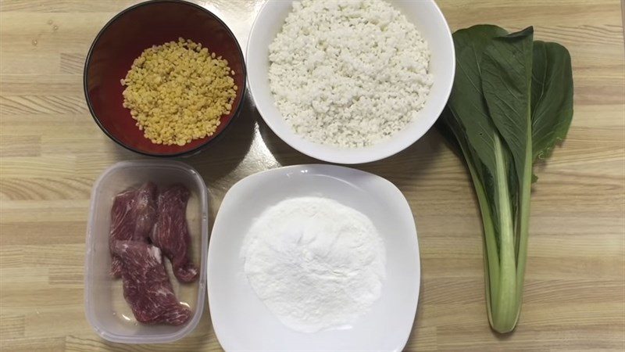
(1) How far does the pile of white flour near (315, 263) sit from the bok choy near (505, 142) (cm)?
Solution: 20.5 cm.
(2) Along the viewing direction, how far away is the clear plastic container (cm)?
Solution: 61.9 cm.
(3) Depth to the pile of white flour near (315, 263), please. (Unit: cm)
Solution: 58.3 cm.
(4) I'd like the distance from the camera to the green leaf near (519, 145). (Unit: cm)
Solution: 59.5 cm.
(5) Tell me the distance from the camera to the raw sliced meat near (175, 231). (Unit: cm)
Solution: 60.9 cm.
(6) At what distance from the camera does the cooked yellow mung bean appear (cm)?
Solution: 59.9 cm.
